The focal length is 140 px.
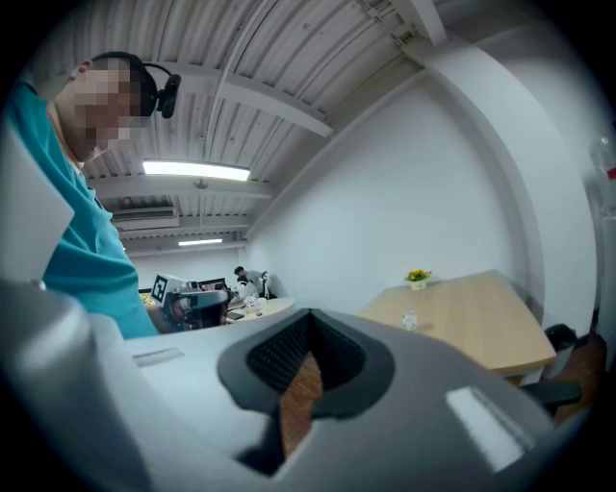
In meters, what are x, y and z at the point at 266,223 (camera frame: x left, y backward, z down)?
(1.080, -3.374, -0.404)

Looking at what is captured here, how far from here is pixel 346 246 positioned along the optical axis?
1695 millimetres

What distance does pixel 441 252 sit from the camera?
36.91 inches

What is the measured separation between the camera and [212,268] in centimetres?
434.4

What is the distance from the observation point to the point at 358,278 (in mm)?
1598

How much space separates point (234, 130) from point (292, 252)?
208.2 centimetres

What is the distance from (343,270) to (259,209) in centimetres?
261.7

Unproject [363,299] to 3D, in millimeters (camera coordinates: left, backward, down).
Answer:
(-609, -1558, 692)

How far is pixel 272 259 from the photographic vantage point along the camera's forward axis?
10.682 ft

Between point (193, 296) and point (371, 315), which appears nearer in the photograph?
point (193, 296)

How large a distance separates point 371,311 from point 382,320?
172 millimetres

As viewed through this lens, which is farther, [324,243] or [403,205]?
[324,243]

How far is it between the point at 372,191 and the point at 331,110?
1.19m

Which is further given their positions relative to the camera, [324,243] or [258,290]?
[258,290]

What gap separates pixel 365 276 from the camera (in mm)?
1522

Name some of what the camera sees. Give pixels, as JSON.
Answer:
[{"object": "tiny glass cup", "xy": [411, 320]}]

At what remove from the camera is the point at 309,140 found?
5.906ft

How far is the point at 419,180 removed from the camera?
1012mm
